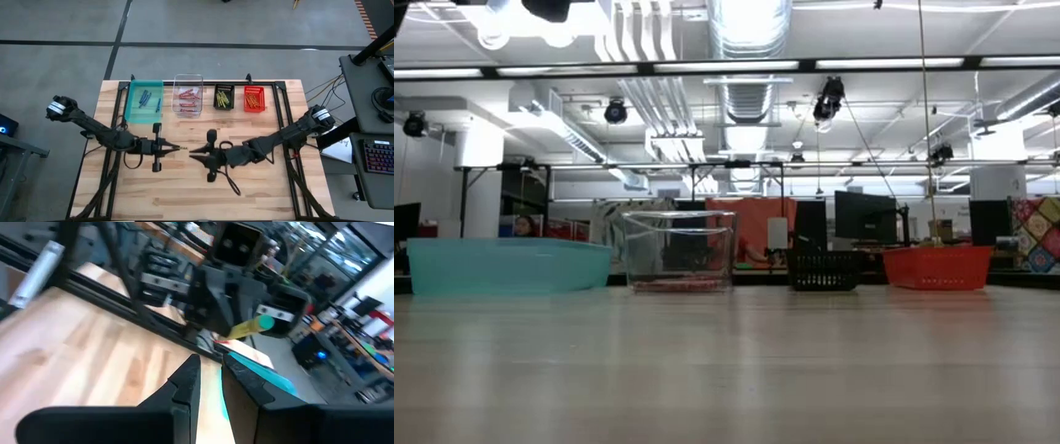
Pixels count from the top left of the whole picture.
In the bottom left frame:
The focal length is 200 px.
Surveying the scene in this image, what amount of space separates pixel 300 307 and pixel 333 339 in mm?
4085

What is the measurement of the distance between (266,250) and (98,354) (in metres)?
0.36

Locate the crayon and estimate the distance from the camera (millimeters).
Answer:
[253,326], 137 millimeters

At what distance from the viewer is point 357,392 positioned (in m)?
2.83

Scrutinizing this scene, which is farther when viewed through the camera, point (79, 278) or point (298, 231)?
point (298, 231)

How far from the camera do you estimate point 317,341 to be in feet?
10.60

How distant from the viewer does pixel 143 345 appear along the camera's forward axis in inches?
19.49

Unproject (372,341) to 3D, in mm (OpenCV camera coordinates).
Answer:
(2620, 137, 2908)

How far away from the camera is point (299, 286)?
513.0 cm

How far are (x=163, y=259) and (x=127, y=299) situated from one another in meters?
0.39

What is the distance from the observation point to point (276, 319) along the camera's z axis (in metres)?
0.23

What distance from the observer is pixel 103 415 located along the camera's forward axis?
34mm

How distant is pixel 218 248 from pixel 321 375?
4.00 m

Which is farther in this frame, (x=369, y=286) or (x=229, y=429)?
(x=369, y=286)

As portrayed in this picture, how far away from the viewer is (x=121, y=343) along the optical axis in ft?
1.52

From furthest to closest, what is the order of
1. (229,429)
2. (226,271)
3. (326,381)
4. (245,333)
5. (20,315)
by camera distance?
(326,381), (229,429), (20,315), (226,271), (245,333)

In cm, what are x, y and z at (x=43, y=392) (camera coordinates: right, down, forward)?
(-23.3, 9.3, 30.4)
